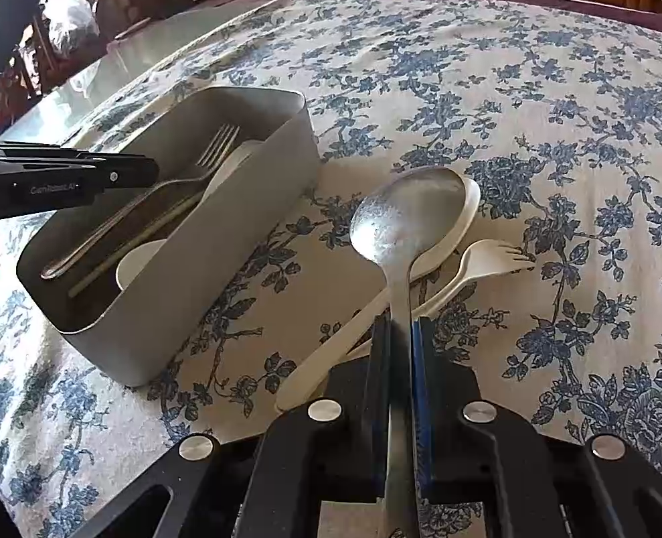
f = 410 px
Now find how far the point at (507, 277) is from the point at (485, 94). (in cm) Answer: Roughly 19.7 cm.
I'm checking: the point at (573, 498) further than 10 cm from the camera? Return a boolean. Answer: False
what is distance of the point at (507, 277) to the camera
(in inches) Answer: Roughly 7.8 in.
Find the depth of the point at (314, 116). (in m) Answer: Roughly 0.339 m.
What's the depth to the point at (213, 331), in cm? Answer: Roughly 21.6 cm.
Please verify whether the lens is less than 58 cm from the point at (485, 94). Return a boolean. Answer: True
